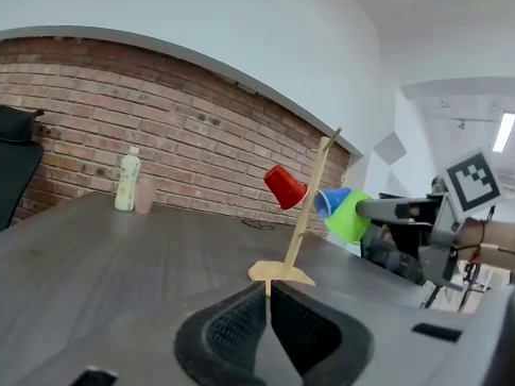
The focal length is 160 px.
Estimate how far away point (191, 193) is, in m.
0.736
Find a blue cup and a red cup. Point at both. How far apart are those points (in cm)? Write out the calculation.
Blue cup: pixel (328, 201), depth ≈ 30.7 cm
Red cup: pixel (288, 190), depth ≈ 30.9 cm
Gap in the image plane ≈ 8.4 cm
Depth gap = 30.9 − 30.7 = 0.2 cm
Straight-line distance = √(gap in the image plane² + depth gap²) = √(8.4² + 0.2²) = 8.4 cm
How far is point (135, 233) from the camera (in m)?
0.351
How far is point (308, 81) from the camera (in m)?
0.769
